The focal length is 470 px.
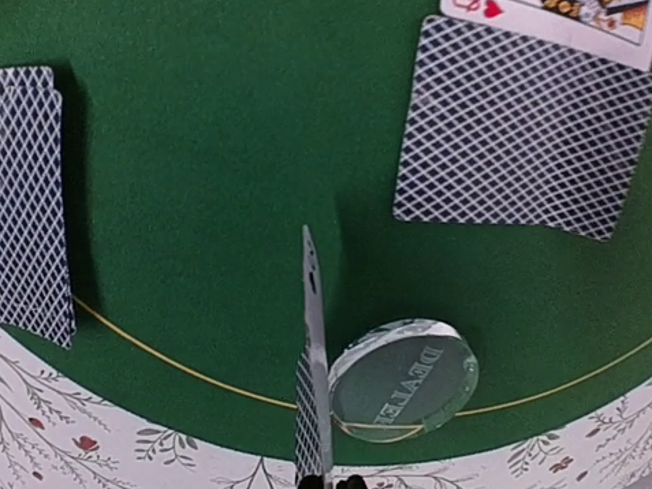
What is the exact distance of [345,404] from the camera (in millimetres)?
174

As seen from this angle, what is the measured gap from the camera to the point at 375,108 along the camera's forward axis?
0.417 feet

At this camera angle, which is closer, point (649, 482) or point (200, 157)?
point (200, 157)

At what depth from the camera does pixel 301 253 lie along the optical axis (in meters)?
0.146

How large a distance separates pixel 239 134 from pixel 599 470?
1.065 feet

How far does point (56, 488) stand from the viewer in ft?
0.636

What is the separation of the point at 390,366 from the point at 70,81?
142 mm

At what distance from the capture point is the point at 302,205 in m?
0.138

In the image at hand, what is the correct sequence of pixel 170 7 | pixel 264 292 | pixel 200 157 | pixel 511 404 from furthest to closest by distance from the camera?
1. pixel 511 404
2. pixel 264 292
3. pixel 200 157
4. pixel 170 7

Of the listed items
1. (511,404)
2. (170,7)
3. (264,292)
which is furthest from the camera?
(511,404)

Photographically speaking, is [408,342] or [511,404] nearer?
[408,342]

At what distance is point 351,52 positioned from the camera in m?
0.119

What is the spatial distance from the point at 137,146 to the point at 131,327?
64 mm

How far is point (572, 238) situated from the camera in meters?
0.159

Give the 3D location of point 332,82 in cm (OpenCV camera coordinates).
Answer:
(0.2, -4.4, 12.2)

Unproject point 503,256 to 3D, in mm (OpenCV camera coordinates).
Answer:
(63, 4, 158)

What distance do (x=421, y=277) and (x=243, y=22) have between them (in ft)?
0.325

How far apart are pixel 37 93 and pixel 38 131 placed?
1.1 centimetres

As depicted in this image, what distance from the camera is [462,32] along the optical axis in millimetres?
117

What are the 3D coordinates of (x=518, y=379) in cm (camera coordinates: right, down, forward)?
(8.7, 6.1, 19.3)

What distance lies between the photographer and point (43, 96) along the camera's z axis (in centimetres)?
10.4

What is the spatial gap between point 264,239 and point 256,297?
2.1 cm

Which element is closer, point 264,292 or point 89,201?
point 89,201
